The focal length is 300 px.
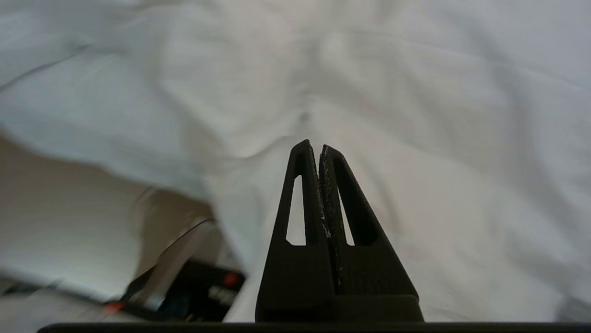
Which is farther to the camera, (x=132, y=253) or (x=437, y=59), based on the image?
(x=132, y=253)

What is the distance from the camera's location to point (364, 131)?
315 millimetres

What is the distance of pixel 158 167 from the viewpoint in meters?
0.589

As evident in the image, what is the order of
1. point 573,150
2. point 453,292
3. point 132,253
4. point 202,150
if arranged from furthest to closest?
1. point 132,253
2. point 202,150
3. point 453,292
4. point 573,150

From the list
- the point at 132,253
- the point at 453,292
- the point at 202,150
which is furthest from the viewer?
the point at 132,253

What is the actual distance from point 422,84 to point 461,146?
70 mm

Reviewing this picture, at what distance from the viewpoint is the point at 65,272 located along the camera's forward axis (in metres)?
1.110

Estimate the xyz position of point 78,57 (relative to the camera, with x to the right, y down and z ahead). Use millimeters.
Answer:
(-413, -211, 559)

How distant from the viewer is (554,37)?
25.2cm

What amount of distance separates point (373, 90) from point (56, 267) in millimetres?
1359

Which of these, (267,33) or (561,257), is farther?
(267,33)

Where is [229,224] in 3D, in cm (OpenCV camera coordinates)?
(-9.0, 7.4, 39.8)

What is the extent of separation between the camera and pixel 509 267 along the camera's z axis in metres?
0.275

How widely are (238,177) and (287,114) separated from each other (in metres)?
0.102

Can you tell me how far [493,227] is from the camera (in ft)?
0.887

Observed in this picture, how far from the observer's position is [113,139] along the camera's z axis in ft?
1.812

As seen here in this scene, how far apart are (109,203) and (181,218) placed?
1.098 ft

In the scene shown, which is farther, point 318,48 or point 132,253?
point 132,253

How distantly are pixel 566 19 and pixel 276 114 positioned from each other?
286mm

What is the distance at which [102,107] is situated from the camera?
53.0cm

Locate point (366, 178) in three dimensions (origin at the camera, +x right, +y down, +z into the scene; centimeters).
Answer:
(7.2, 1.0, 30.8)

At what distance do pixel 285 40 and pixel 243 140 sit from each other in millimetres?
129

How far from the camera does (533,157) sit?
25.7cm
